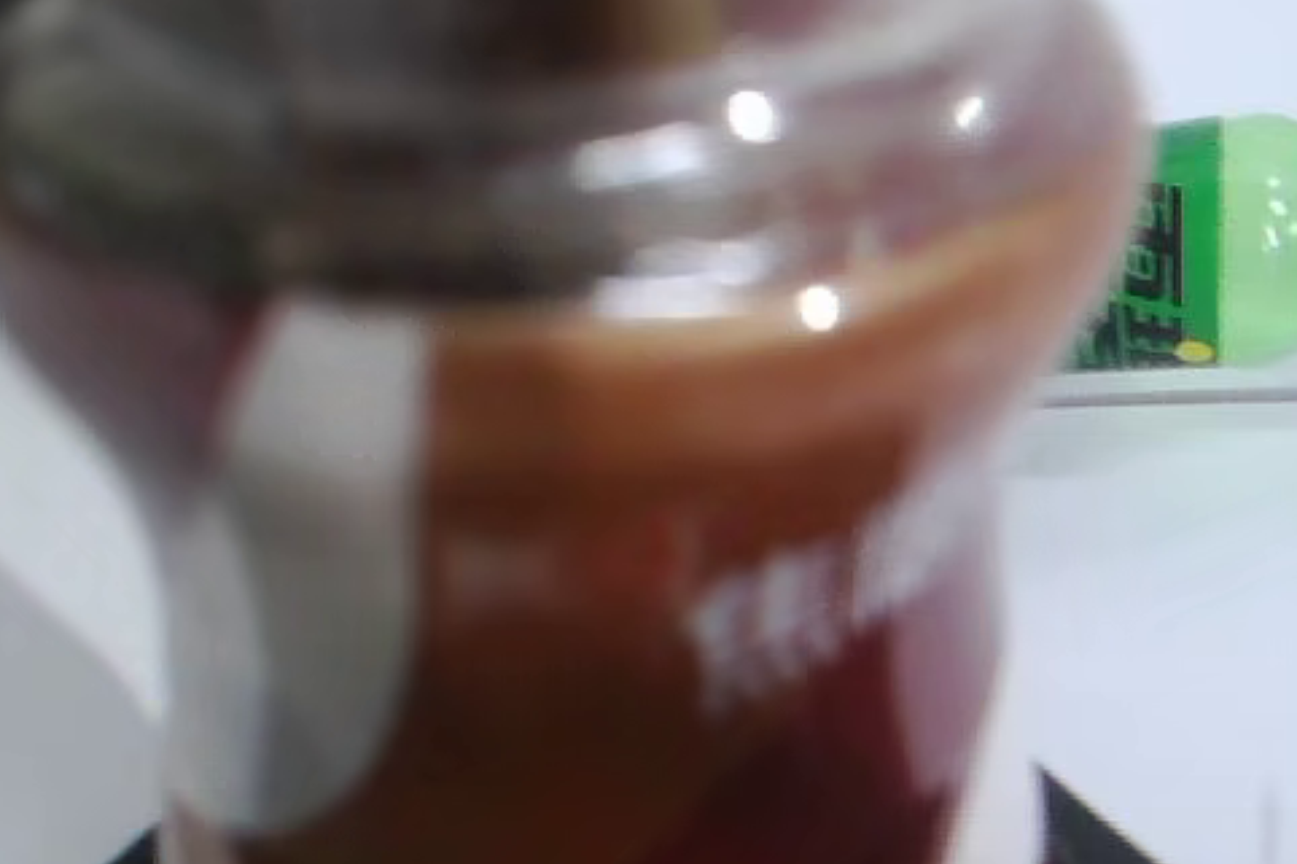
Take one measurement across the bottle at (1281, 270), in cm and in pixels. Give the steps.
True span ≈ 2.7 cm
Opposite edges: (1276, 115), (1285, 355)
Apparent span = √((1285 − 1276)² + (355 − 115)²) = 240 px
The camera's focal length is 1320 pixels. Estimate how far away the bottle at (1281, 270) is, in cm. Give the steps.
Distance = focal length × true span / apparent span = 1320 × 2.7 / 240 = 14.9 cm
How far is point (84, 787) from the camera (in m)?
0.194
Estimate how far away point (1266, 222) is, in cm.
15.0
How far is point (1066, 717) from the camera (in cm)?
19.7
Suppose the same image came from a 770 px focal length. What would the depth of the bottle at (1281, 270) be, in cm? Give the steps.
Distance = focal length × true span / apparent span = 770 × 2.7 / 240 = 8.7 cm
